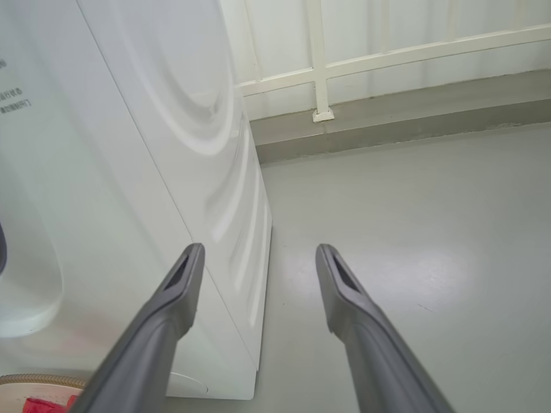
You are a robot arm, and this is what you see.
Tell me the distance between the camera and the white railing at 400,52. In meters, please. 0.942
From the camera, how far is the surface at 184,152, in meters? 0.276
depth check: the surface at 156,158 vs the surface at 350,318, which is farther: surface at 156,158
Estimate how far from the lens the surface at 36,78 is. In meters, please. 0.133
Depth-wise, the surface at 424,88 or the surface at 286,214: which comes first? surface at 286,214
